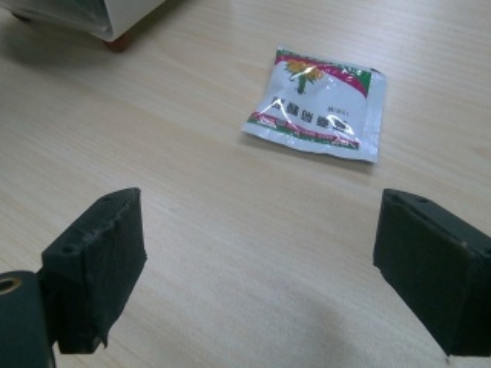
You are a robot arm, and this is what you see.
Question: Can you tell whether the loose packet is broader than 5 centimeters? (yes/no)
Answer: yes

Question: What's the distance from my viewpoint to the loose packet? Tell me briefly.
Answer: Depth: 18.5 centimeters.

